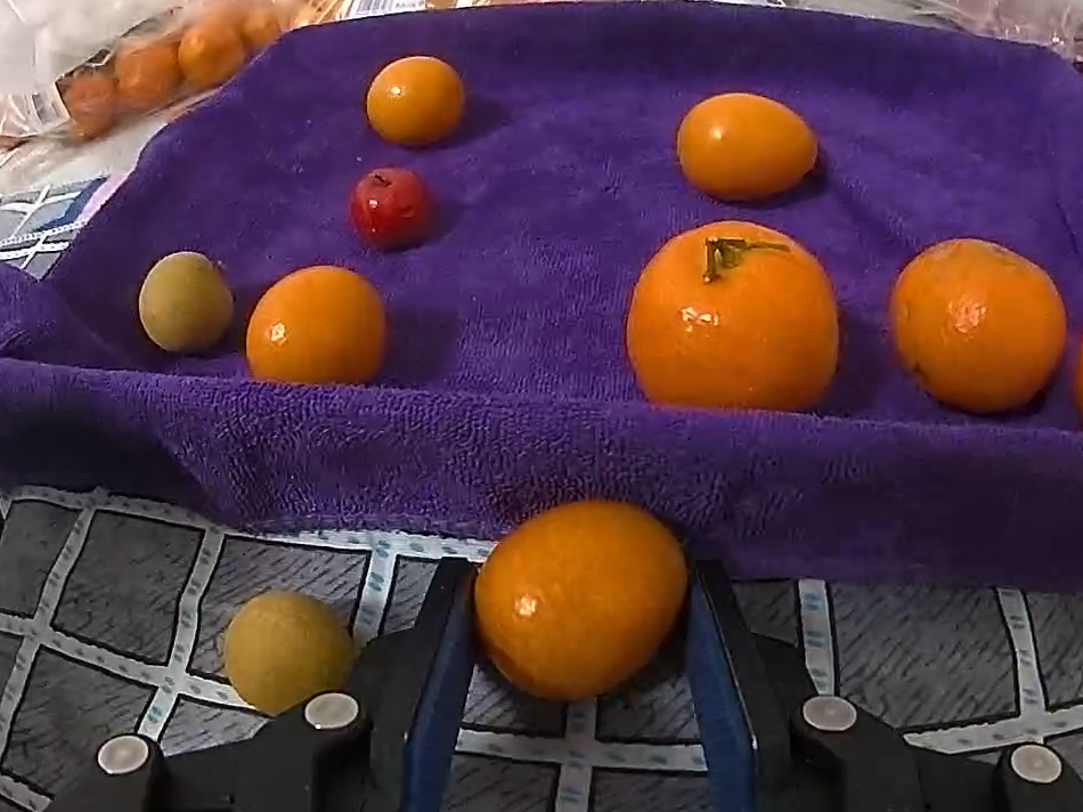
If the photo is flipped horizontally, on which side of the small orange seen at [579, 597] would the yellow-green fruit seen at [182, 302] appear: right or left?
Right.

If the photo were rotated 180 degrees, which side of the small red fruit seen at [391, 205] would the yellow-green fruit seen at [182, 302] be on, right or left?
Right.

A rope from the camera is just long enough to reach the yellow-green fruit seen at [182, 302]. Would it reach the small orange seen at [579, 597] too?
Yes.

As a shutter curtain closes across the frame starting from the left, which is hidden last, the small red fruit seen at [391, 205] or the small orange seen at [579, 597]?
The small orange.

